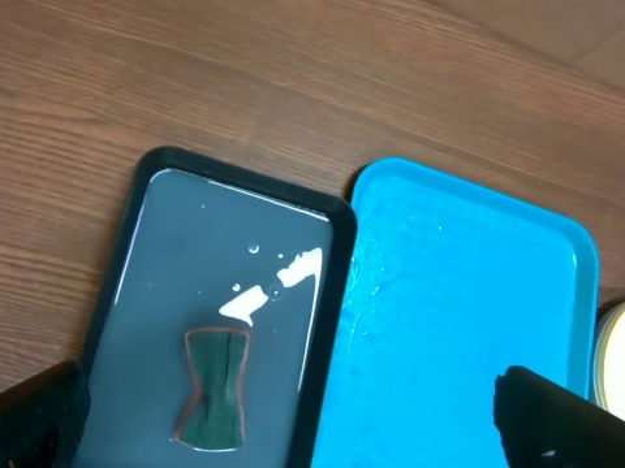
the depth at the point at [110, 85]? 35.6 cm
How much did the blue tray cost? Can't tell from the photo
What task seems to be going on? Perhaps picking up the green item
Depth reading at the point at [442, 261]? 43.3 cm
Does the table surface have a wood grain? Yes, the table has a brown wood grain.
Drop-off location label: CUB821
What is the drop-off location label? The drop-off location label is CUB821.
